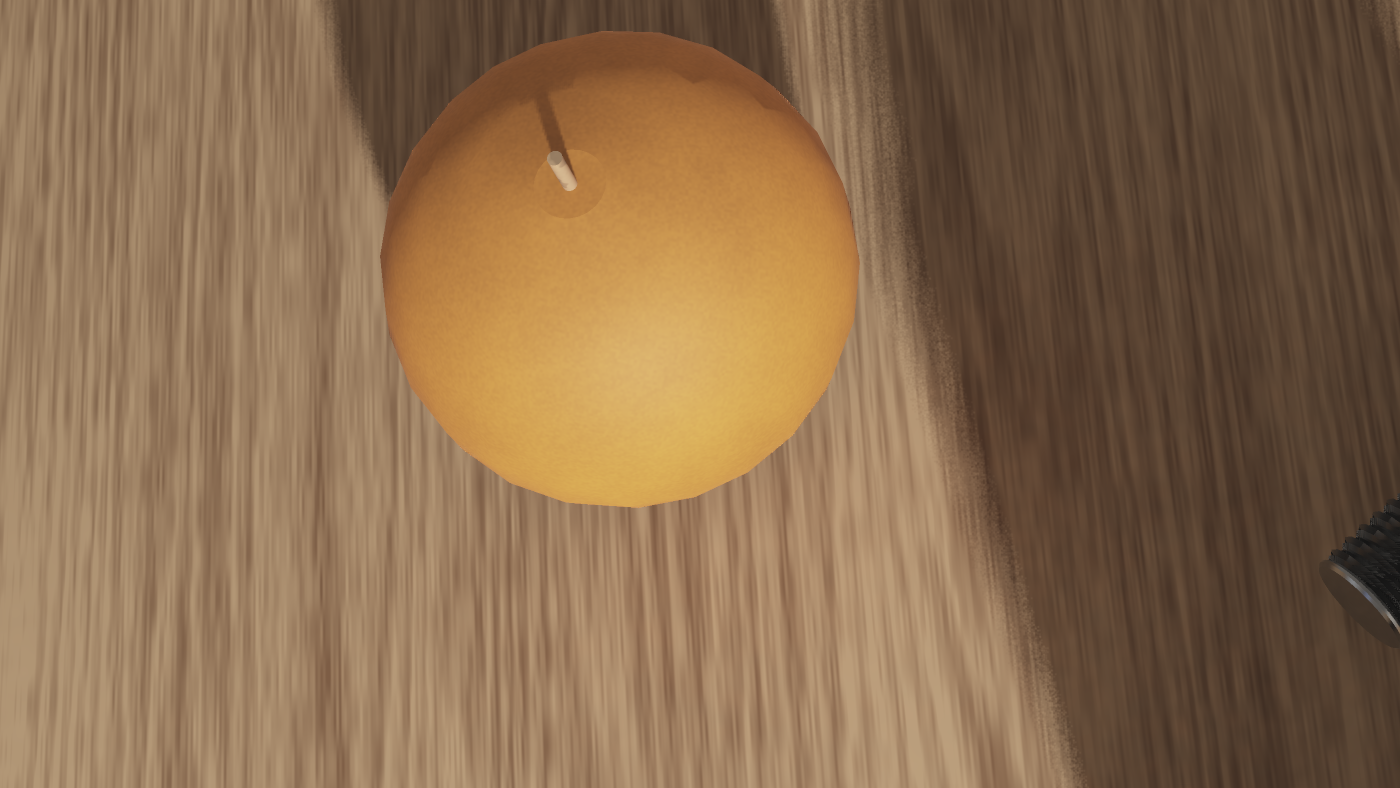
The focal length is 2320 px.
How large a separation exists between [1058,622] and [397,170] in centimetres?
16.1

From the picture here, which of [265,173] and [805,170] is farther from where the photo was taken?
[265,173]

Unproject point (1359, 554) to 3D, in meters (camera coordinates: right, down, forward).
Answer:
(0.110, 0.027, 0.387)

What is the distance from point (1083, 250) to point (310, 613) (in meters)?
0.16

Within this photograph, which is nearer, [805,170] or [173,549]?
[805,170]

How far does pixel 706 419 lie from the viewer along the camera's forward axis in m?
0.38

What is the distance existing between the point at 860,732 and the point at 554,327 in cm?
9.8

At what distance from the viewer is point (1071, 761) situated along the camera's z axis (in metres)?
0.41

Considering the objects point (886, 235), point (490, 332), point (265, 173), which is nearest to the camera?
point (490, 332)

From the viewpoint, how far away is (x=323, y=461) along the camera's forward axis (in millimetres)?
451

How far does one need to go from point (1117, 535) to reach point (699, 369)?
0.301ft

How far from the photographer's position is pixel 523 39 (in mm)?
472

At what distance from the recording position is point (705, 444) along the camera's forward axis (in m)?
0.39

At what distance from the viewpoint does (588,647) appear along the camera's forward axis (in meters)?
0.43

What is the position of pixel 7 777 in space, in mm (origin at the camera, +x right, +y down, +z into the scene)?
(-132, 73, 443)

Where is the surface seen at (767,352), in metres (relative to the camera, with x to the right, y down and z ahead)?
(0.011, -0.007, 0.381)

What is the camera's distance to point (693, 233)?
372 millimetres

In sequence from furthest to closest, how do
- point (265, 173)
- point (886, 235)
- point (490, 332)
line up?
point (265, 173), point (886, 235), point (490, 332)

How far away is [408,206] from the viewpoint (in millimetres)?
391

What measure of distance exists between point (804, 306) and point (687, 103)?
1.52 inches

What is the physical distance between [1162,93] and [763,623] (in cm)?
12.7

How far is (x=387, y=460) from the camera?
1.473 feet

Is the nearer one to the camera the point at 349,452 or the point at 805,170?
the point at 805,170
